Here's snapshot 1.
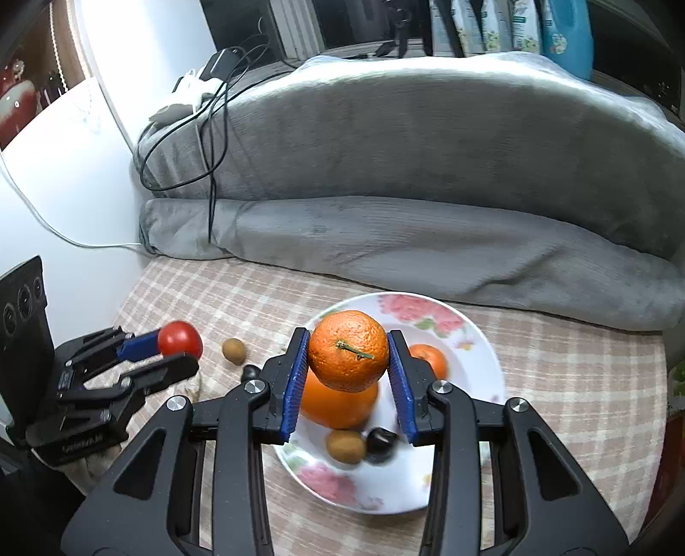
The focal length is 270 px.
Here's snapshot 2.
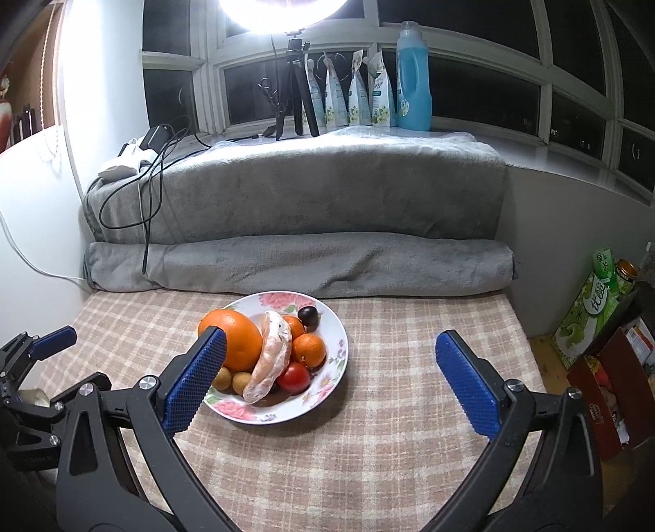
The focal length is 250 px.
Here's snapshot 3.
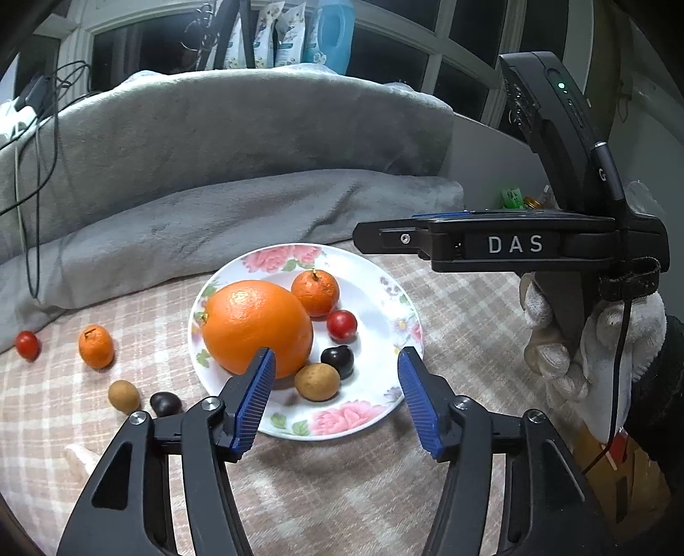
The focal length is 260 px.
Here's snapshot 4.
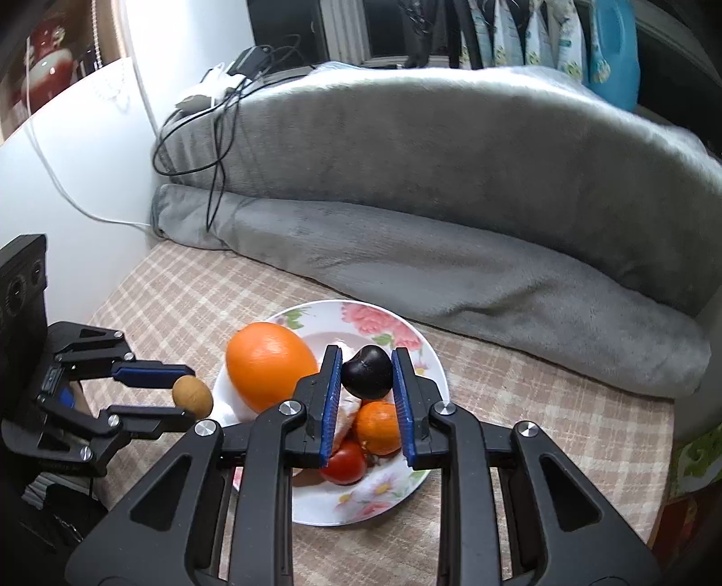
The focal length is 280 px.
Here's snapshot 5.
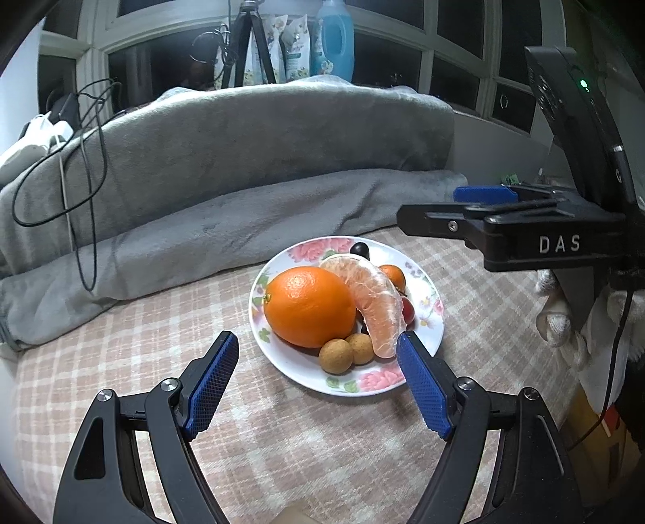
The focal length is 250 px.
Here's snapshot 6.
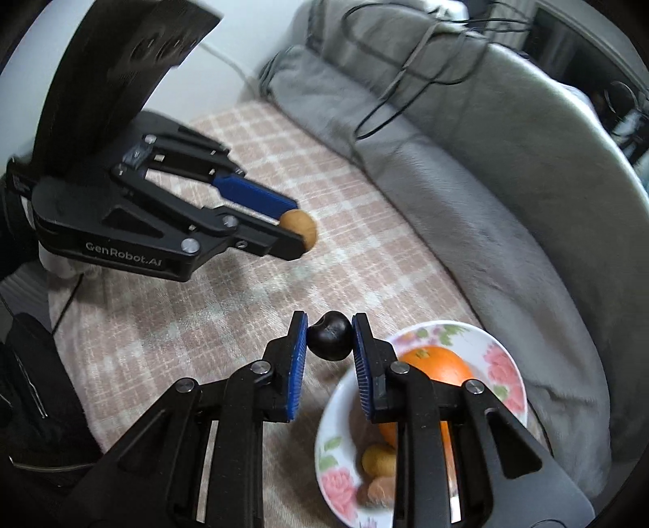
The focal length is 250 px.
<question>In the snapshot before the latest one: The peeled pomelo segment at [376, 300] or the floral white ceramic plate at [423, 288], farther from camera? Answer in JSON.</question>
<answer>{"estimate": "floral white ceramic plate"}</answer>
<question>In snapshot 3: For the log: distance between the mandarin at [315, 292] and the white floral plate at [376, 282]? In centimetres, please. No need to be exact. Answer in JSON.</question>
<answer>{"estimate_cm": 6}</answer>
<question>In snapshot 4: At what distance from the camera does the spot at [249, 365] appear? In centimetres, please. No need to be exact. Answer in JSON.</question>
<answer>{"estimate_cm": 16}</answer>
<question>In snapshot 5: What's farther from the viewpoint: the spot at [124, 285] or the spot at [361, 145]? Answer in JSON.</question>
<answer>{"estimate": "spot at [361, 145]"}</answer>
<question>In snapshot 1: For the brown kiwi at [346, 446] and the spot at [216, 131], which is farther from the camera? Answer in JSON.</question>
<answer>{"estimate": "spot at [216, 131]"}</answer>
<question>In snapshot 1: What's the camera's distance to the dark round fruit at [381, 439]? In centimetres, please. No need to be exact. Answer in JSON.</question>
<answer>{"estimate_cm": 16}</answer>
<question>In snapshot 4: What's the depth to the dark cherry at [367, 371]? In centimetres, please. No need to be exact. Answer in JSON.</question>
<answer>{"estimate_cm": 11}</answer>
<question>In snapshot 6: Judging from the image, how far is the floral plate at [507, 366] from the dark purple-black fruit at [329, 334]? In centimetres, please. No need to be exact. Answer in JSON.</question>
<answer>{"estimate_cm": 17}</answer>
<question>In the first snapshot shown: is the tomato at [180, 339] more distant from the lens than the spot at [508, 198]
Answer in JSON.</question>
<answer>{"estimate": false}</answer>
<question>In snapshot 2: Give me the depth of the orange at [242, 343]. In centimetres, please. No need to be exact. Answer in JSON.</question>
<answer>{"estimate_cm": 23}</answer>
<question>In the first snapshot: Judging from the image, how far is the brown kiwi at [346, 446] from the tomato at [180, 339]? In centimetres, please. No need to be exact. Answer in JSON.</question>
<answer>{"estimate_cm": 13}</answer>
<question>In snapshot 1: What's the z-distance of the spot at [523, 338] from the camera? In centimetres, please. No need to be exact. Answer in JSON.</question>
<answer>{"estimate_cm": 20}</answer>
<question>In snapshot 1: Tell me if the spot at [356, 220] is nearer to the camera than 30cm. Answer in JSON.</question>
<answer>{"estimate": true}</answer>
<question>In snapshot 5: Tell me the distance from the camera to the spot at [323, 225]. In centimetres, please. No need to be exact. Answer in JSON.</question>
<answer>{"estimate_cm": 31}</answer>
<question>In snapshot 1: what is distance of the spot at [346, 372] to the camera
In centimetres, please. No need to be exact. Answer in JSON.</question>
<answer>{"estimate_cm": 10}</answer>
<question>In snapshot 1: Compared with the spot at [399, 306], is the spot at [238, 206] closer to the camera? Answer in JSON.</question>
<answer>{"estimate": false}</answer>
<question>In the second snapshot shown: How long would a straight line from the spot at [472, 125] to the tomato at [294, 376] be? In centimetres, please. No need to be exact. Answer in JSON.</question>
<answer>{"estimate_cm": 117}</answer>
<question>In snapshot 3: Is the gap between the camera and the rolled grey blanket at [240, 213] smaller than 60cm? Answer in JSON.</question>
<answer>{"estimate": true}</answer>
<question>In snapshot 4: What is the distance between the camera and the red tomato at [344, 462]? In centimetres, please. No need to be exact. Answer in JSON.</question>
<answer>{"estimate_cm": 14}</answer>
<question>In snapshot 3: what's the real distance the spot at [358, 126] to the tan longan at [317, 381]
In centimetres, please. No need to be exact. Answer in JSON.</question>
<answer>{"estimate_cm": 29}</answer>
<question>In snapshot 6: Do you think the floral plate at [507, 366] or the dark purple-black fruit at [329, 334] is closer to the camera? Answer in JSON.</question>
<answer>{"estimate": "dark purple-black fruit"}</answer>
